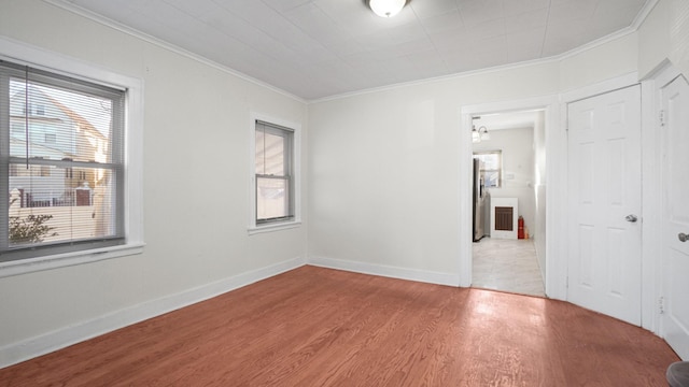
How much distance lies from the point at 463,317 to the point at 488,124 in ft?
18.9

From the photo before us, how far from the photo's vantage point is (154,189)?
120 inches

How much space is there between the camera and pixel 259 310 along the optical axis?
3215 mm

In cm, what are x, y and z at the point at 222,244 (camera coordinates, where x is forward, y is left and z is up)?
(373, 147, -62)

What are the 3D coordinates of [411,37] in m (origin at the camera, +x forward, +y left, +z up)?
(2.98, -0.65, 1.51)

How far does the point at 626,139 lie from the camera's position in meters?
2.88

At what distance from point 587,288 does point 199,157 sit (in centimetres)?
438

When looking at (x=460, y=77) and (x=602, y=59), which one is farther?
(x=460, y=77)

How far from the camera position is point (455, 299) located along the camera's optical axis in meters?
3.52

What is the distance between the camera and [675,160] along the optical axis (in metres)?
2.37

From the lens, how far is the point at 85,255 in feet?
8.43

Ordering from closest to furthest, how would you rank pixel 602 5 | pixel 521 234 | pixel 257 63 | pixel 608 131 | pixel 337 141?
pixel 602 5
pixel 608 131
pixel 257 63
pixel 337 141
pixel 521 234

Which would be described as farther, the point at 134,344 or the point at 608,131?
the point at 608,131

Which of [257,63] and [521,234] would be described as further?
[521,234]

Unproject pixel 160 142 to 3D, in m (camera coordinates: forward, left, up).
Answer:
(3.10, 1.83, 0.51)

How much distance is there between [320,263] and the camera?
5.04 metres

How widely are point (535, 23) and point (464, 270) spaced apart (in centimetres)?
275

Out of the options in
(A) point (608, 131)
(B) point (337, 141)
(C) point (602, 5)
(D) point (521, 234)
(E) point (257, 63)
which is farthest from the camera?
(D) point (521, 234)

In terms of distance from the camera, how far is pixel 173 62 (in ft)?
10.5

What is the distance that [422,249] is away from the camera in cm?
420

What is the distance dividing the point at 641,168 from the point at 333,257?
3780mm

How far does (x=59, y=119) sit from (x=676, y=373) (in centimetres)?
401

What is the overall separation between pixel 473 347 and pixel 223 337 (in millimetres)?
2062
